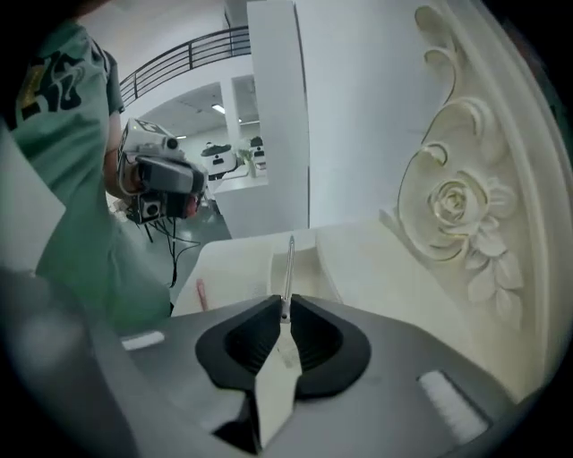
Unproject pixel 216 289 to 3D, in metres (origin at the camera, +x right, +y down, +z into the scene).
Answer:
(-0.149, 0.129, 0.251)

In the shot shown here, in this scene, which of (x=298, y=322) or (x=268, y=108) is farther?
(x=268, y=108)

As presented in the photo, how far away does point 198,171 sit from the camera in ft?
0.408

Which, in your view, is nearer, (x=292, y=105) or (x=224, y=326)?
(x=224, y=326)

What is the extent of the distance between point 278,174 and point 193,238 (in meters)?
1.757

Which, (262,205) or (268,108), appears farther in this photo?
(262,205)

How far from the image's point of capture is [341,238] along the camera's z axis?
0.710 feet

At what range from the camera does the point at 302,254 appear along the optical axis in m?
0.246

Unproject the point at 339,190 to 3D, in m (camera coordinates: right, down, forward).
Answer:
(0.181, -0.129, 0.445)

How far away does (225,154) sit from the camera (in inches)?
66.92

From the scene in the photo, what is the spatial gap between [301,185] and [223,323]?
0.869 m

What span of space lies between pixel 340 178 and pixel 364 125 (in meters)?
0.196

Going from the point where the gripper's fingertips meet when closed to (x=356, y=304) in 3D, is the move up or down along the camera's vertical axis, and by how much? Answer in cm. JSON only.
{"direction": "down", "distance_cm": 3.4}

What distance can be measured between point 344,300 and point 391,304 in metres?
0.058

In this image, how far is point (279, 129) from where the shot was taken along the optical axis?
26.50 inches

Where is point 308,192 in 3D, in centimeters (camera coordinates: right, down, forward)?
(14.0, -23.8, 88.6)

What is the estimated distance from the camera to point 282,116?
636 millimetres

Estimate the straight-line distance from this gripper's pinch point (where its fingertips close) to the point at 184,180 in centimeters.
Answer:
13.8

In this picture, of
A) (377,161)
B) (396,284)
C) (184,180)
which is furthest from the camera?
(377,161)

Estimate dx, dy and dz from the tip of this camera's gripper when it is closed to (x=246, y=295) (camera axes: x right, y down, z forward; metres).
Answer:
(-0.072, 0.078, 0.134)

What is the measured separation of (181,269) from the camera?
1.383 m

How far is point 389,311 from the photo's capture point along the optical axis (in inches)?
4.56

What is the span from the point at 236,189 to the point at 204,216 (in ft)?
6.151

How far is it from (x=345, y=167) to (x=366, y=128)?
0.148 m

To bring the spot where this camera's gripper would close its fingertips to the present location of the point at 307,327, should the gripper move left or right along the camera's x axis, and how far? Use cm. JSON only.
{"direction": "right", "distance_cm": 2.1}

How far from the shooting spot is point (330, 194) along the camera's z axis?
20.90 inches

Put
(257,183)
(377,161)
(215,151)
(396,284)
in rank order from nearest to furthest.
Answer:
1. (396,284)
2. (377,161)
3. (257,183)
4. (215,151)
